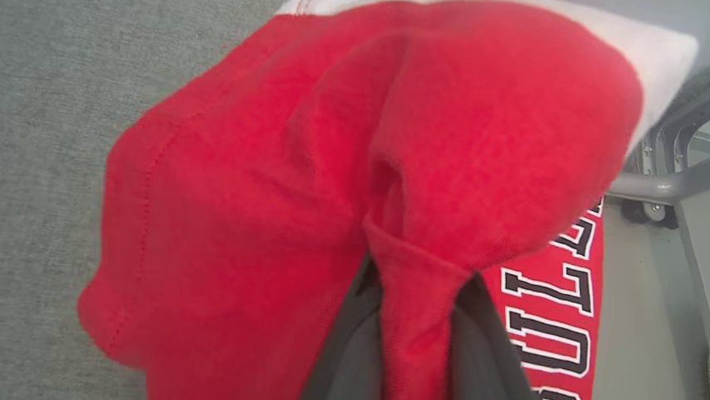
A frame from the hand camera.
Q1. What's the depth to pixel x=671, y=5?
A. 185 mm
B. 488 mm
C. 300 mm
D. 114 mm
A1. B.

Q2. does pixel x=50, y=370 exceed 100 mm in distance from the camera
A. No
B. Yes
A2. B.

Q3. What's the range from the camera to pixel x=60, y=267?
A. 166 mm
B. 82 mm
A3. A.

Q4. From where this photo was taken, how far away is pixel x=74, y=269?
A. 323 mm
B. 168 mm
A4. B.

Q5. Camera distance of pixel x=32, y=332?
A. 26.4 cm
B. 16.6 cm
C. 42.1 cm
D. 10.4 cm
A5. B.

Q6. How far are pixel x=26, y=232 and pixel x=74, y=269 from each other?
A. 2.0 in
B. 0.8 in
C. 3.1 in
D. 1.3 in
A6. B.

